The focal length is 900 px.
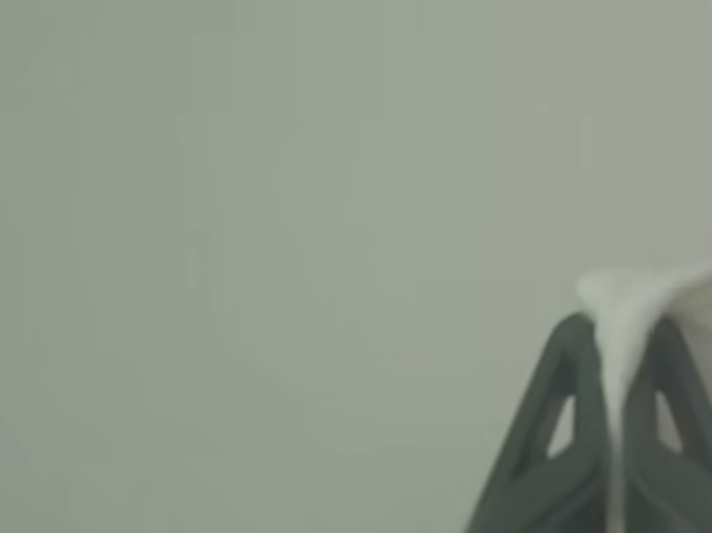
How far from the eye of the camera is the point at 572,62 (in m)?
0.33

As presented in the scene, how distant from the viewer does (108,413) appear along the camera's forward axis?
0.34 meters

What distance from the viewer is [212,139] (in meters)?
0.34

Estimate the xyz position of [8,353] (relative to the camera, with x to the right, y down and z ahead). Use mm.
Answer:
(-110, 29, 341)

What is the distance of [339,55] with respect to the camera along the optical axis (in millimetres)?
331

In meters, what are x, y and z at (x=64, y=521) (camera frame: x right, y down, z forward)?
(-0.091, 0.083, 0.329)

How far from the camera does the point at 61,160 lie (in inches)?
13.45

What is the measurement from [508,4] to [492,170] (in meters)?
0.06

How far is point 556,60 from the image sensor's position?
0.33 m

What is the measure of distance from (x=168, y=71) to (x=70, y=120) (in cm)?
3.6

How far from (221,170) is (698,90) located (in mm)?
176

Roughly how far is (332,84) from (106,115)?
0.07 meters

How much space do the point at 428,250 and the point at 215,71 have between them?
94 mm

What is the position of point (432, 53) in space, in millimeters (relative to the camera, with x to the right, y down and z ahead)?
(27, -77, 329)

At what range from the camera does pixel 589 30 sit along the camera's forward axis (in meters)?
0.33

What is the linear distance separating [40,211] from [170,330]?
5.7 centimetres

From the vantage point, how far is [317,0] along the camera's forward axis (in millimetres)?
331

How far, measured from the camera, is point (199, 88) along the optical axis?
1.104ft
